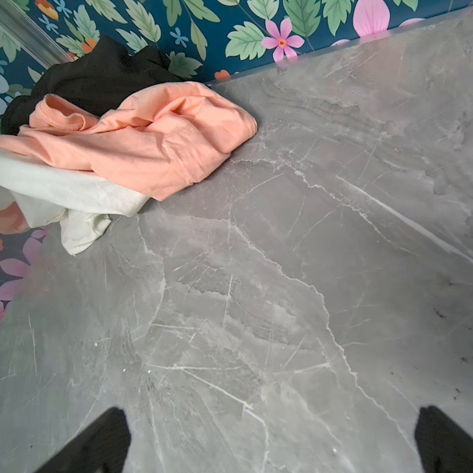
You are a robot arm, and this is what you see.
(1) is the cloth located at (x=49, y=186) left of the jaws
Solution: Yes
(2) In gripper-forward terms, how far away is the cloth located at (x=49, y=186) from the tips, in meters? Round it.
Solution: About 0.30m
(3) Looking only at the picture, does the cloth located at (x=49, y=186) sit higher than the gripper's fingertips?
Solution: Yes
